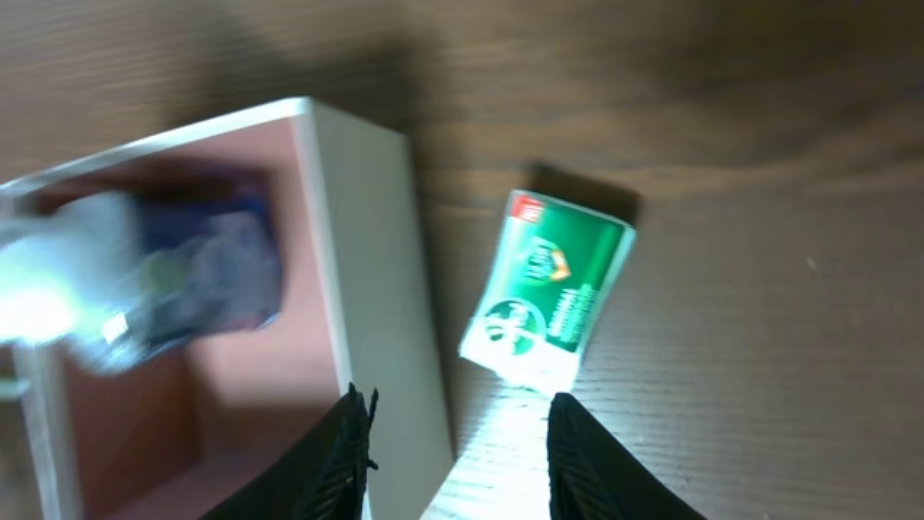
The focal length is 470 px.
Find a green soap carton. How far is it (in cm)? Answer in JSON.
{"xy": [566, 243], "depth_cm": 20.5}
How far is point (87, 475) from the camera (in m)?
0.267
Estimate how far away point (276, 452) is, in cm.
30.5
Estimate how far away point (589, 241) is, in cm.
20.3
